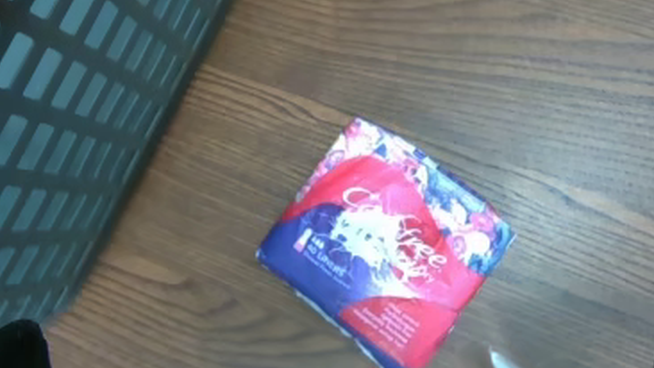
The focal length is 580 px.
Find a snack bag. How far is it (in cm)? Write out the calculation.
Position in the image: (385, 245)
Endpoints: (330, 318), (444, 171)
Size in the image = sqrt((444 - 330)**2 + (318 - 171)**2) = 186 px
True size ~ 12.0 cm
Depth = focal length * true size / size in the image = 580 * 12.0 / 186 = 37.4 cm
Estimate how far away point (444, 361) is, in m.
0.410
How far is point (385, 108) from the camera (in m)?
0.445
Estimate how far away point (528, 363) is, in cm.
40.1
